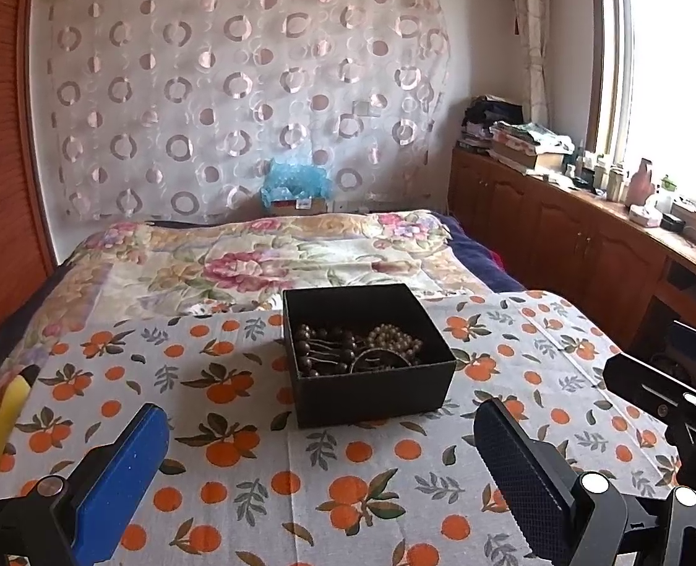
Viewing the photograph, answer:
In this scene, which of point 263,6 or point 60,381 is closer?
point 60,381

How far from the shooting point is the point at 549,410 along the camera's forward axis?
1.036 feet

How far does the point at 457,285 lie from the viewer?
1123 mm

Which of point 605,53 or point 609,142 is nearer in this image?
point 605,53

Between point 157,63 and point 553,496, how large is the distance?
85.60 inches

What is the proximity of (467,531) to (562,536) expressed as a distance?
8.01 inches

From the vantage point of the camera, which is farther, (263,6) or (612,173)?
(263,6)

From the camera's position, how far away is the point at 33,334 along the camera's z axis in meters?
0.644

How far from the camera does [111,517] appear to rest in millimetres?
62

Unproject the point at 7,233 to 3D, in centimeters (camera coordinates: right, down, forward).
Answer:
(-96.3, -15.6, 75.4)

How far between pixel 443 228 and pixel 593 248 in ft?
2.115

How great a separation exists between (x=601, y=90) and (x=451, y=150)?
103.5 cm

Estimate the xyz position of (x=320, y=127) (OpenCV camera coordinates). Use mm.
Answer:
(-146, -870, 2010)

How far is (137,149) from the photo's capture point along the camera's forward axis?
1745mm

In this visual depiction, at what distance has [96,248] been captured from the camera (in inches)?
44.22

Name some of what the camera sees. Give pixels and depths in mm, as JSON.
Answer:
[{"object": "black open box", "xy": [373, 391], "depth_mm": 283}, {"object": "floral quilt", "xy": [262, 254], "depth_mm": 1239}, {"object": "orange-print cloth", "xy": [323, 527], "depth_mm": 215}]

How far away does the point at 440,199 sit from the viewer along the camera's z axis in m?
2.363

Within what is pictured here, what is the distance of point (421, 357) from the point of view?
34.9 centimetres
